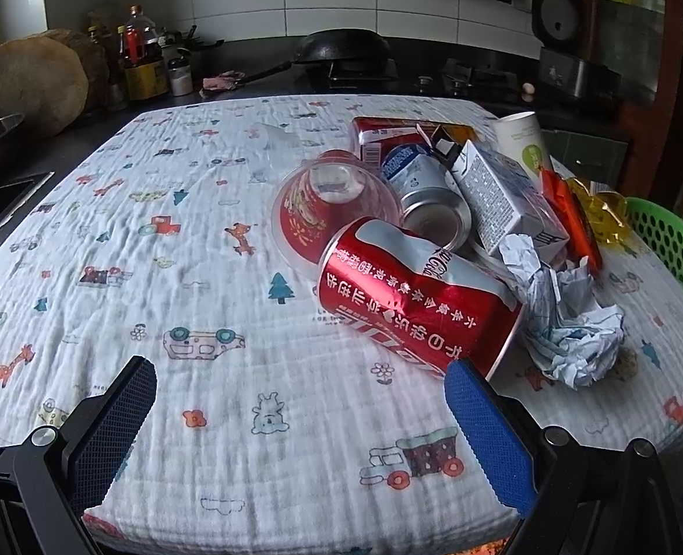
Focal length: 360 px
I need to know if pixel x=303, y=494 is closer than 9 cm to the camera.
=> no
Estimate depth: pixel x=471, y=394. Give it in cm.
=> 9.6 cm
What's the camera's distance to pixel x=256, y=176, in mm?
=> 386 mm
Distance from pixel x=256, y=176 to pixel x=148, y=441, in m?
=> 0.307 m
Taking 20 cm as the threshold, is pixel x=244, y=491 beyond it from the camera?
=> no
